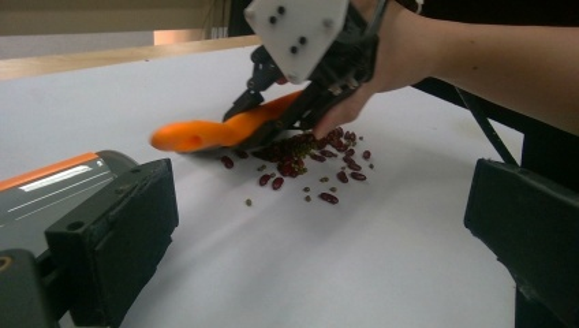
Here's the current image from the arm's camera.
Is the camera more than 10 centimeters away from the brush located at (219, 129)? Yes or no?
Yes.

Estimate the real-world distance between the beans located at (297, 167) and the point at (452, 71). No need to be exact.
Taking depth into account, the beans located at (297, 167) and the point at (452, 71) are 17 centimeters apart.

